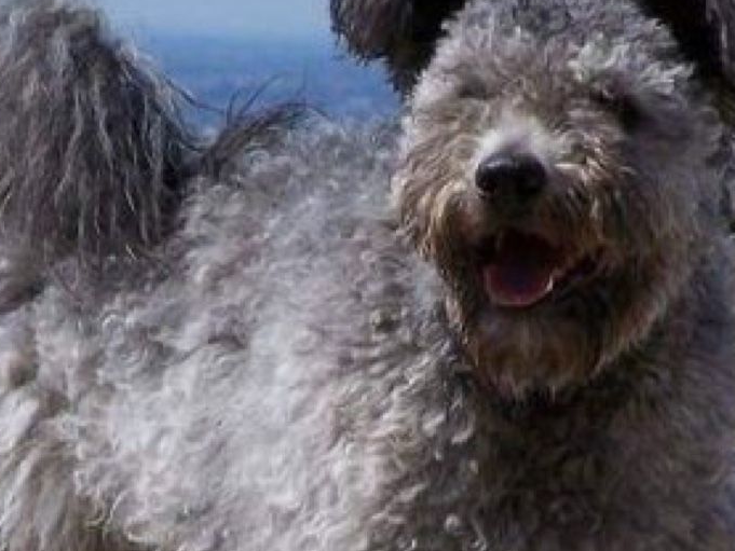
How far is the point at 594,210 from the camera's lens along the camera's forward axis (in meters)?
4.52

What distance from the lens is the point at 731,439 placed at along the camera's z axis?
4865 millimetres

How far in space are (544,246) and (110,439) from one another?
0.82m

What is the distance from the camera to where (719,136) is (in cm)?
482

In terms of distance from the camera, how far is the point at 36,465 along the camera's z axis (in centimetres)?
523

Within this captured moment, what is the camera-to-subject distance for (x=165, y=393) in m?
5.06

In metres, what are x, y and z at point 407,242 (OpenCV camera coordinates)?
(0.05, -0.04, 4.72)

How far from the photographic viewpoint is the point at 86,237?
527 cm

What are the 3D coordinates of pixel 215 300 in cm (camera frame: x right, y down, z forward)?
(-21, 3, 507)

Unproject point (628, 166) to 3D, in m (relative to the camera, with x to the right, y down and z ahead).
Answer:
(0.32, -0.13, 4.59)

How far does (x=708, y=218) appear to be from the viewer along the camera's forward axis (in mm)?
4769

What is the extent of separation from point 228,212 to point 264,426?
0.40 m

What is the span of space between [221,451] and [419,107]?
22.8 inches

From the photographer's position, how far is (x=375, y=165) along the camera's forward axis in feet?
16.3

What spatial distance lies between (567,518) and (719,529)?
227mm

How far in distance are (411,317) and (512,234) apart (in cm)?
25

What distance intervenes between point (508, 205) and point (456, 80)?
0.79 ft

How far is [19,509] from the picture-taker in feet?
17.2
